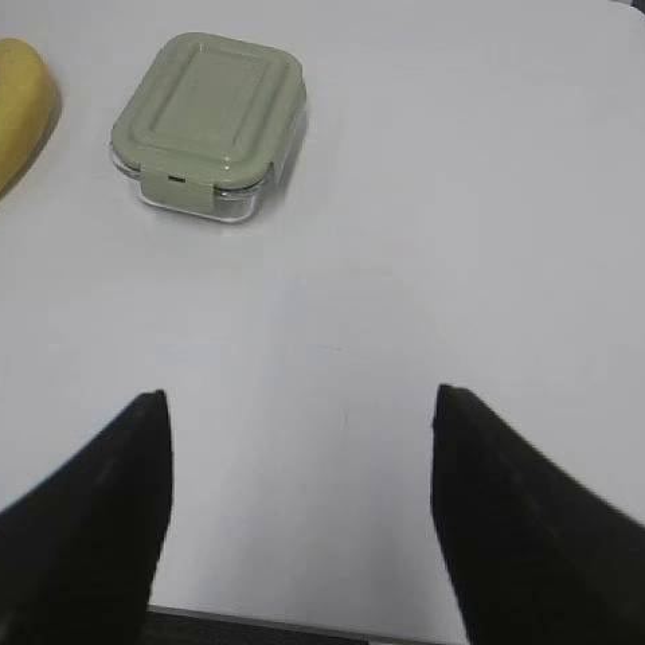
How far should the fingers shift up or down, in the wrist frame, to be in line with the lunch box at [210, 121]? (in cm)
Up 0.1 centimeters
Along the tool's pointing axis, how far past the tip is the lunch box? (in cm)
Approximately 33.3 centimeters
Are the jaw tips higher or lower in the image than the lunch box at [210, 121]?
Lower
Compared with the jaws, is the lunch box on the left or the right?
Left
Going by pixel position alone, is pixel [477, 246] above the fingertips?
Yes
